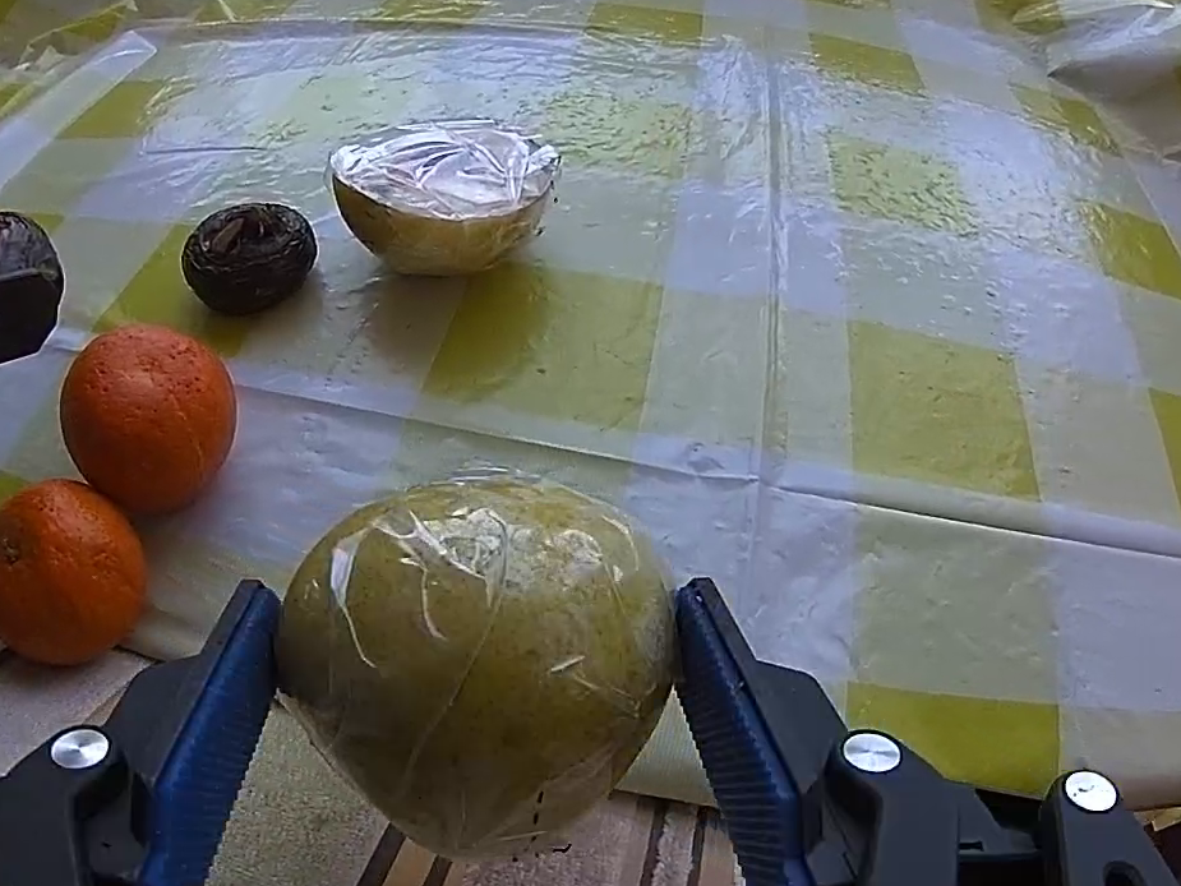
Toward the plastic-wrapped yellow-green fruit at (473, 635), the dark fruit at (247, 259) must move in the image in this vertical direction: down.
In this picture, the dark fruit at (247, 259) is positioned, with respect to the plastic-wrapped yellow-green fruit at (473, 635), to the left.
Camera depth of the plastic-wrapped yellow-green fruit at (473, 635) relative to the dark fruit at (247, 259): closer.
